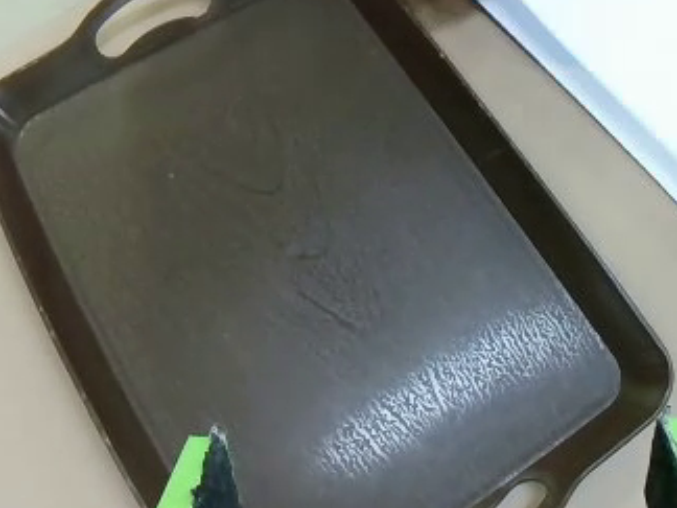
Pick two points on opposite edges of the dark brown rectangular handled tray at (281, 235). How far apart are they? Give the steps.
Real size: about 28.8 cm
Edge pixels: (97, 419), (508, 145)
Size in the image = sqrt((508 - 97)^2 + (419 - 145)^2) = 494 px
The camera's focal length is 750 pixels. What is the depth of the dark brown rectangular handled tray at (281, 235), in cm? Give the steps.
Distance = focal length * real size / size in the image = 750 * 28.8 / 494 = 43.7 cm
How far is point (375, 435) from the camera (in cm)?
40.8
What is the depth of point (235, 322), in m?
0.419
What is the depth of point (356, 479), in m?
0.398
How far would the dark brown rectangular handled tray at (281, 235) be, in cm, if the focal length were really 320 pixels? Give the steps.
Distance = focal length * real size / size in the image = 320 * 28.8 / 494 = 18.7 cm
